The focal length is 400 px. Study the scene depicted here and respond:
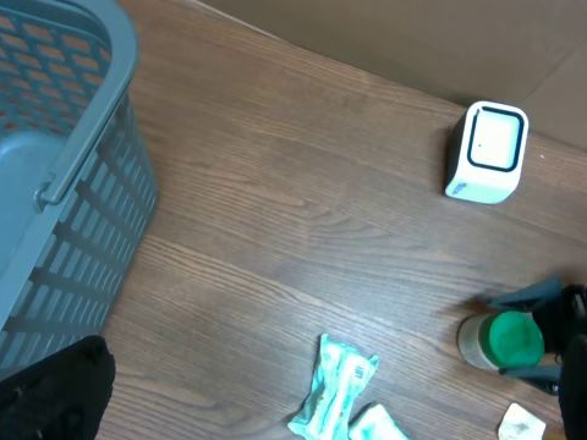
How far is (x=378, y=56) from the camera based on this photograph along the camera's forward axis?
2.056ft

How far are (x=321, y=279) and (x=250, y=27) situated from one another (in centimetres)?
43.5

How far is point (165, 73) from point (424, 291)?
1.659 feet

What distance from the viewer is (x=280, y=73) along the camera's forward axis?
2.095 feet

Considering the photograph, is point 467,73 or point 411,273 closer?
point 411,273

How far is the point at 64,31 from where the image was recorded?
0.350 meters

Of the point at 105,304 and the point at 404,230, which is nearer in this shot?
the point at 105,304

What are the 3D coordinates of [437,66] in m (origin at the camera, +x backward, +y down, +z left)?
(-0.600, -0.236, -0.221)

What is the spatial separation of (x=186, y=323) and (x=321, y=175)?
0.901 feet

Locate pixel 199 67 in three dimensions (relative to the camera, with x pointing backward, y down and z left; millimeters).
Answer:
(-631, -239, 146)

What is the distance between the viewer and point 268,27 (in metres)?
0.662

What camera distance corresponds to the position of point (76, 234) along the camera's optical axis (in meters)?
0.329

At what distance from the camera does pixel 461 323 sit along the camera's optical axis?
0.527m

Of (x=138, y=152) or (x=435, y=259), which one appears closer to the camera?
(x=138, y=152)

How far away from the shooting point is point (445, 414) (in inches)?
19.27

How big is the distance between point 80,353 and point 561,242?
66.6 centimetres

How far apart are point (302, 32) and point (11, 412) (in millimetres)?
668

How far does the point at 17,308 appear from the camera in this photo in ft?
0.840

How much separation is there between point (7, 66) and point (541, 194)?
2.358ft

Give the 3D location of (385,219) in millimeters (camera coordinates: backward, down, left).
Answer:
(-569, -1, -134)

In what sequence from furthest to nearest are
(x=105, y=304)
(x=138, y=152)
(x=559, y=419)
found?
(x=559, y=419), (x=105, y=304), (x=138, y=152)

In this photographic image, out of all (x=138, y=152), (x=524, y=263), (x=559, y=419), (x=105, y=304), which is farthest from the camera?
(x=524, y=263)

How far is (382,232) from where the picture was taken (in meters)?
0.562
